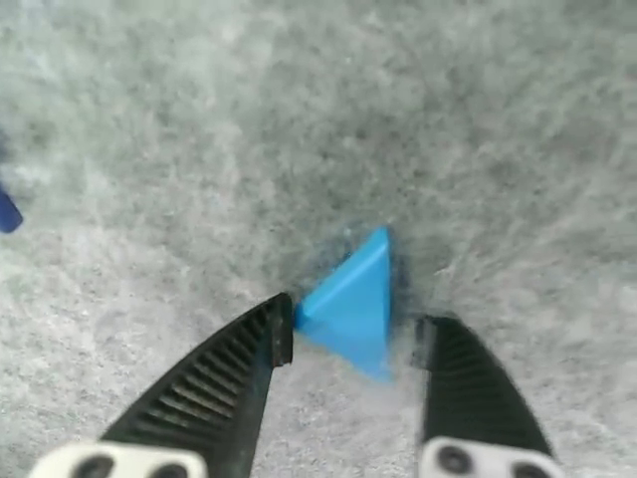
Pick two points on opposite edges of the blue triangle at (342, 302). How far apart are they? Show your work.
Physical size: about 2.2 cm
Edge pixels: (301, 301), (391, 304)
Apparent size = sqrt((391 - 301)^2 + (304 - 301)^2) = 90 px
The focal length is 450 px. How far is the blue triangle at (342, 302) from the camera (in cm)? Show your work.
Depth = focal length * physical size / apparent size = 450 * 2.2 / 90 = 11.0 cm
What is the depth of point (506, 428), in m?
0.082
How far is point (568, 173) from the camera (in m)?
0.088
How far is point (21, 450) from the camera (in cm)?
19.4
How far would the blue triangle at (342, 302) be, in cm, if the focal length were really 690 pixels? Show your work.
Depth = focal length * physical size / apparent size = 690 * 2.2 / 90 = 16.9 cm
